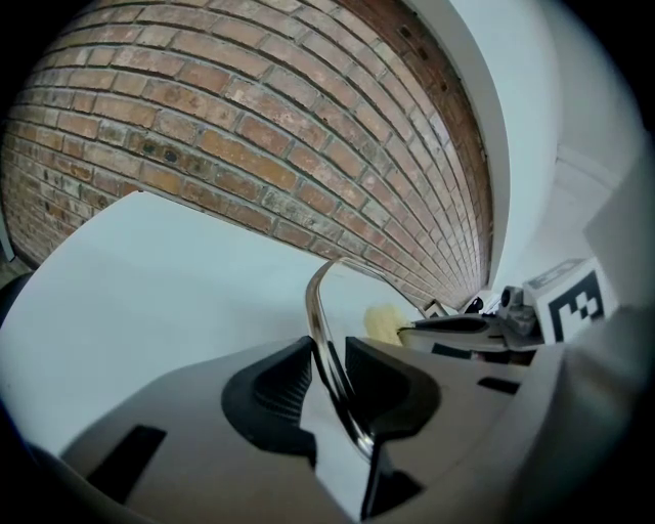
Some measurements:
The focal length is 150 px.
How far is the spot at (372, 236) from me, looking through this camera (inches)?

20

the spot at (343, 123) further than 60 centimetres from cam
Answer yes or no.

No

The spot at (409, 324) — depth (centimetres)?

16

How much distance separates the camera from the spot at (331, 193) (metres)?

0.38

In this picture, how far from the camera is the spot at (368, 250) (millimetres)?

554

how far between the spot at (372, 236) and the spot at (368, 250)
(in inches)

2

